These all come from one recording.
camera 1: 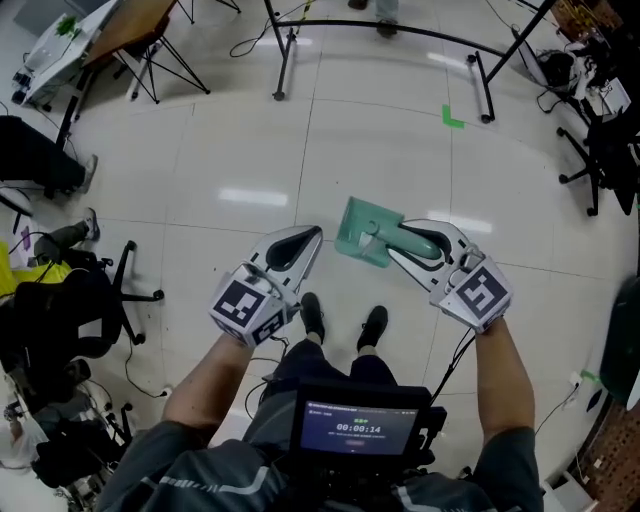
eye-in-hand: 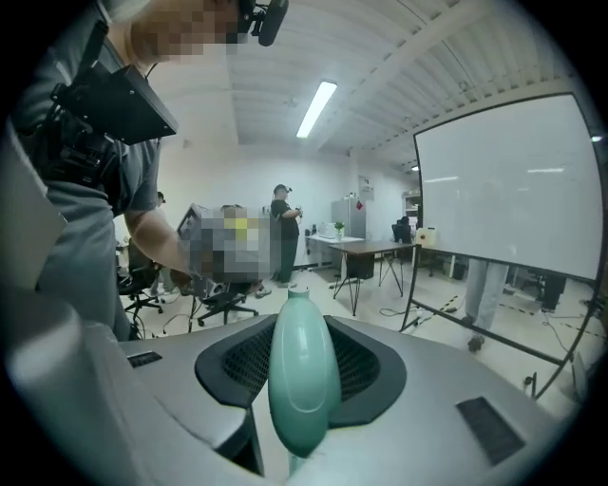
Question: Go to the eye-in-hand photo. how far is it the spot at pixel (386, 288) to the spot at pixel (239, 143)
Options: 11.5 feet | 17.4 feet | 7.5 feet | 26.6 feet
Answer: 17.4 feet

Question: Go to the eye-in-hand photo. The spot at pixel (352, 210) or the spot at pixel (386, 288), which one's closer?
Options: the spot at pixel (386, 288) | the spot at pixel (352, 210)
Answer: the spot at pixel (386, 288)

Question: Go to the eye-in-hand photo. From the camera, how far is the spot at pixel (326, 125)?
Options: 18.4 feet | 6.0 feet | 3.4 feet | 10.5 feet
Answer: 10.5 feet

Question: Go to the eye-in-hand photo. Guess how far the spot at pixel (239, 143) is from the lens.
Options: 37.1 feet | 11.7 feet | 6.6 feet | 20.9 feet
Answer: 11.7 feet

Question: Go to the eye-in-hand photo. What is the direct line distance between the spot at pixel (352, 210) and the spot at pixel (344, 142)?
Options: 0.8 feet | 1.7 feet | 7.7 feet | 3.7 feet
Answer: 7.7 feet

